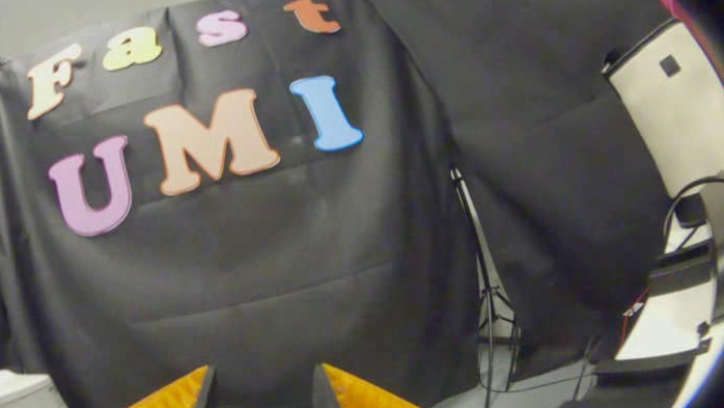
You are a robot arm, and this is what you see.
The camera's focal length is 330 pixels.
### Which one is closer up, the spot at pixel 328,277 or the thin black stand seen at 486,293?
spot at pixel 328,277

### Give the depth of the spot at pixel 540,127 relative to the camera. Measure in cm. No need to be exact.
94

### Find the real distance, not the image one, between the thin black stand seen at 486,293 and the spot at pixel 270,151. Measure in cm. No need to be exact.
102

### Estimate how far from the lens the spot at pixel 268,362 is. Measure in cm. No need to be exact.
77

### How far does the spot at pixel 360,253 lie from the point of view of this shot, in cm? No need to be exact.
93

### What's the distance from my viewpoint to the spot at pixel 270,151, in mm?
933

